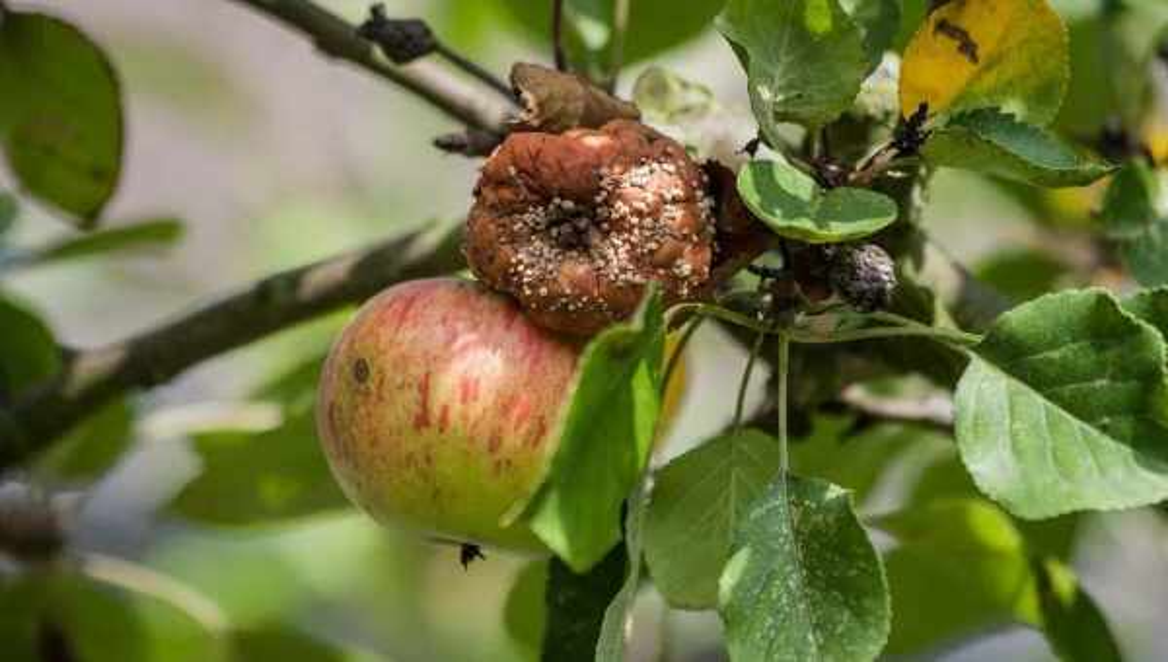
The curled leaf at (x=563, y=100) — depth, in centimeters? 64.0 cm
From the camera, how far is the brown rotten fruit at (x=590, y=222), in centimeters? 63.2 cm
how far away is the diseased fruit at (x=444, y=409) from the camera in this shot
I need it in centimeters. 62.7 cm
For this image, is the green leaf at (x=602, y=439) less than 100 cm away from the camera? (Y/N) Y
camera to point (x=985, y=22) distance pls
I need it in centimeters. 65.4 cm
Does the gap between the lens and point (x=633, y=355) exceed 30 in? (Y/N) N
